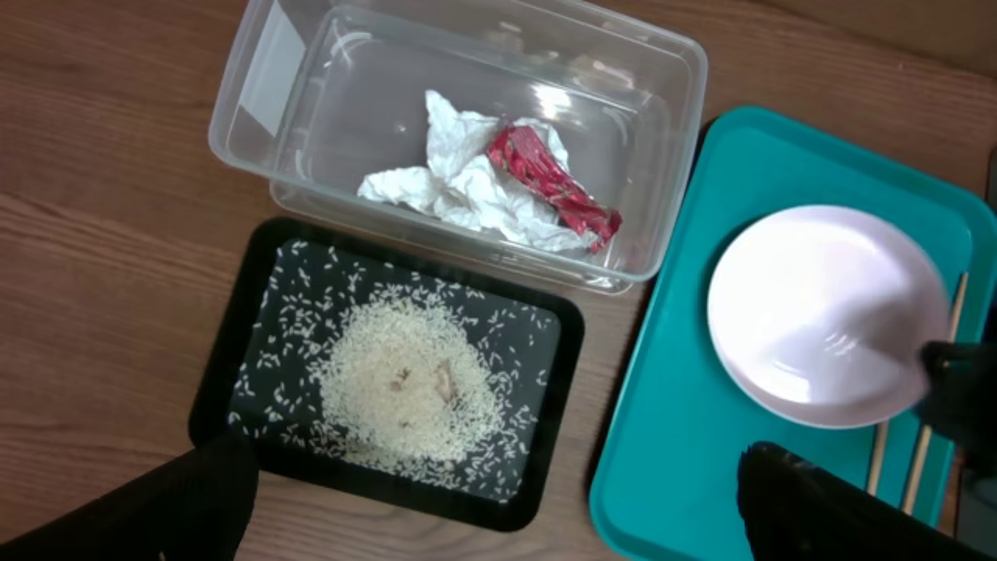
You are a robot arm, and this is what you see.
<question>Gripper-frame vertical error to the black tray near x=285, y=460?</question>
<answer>Move the gripper 23.6 cm down.</answer>
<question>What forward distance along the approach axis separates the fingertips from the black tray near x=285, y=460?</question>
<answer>I'd say 23.0 cm.</answer>
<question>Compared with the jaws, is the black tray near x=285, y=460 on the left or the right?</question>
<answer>From what I can see, left.</answer>
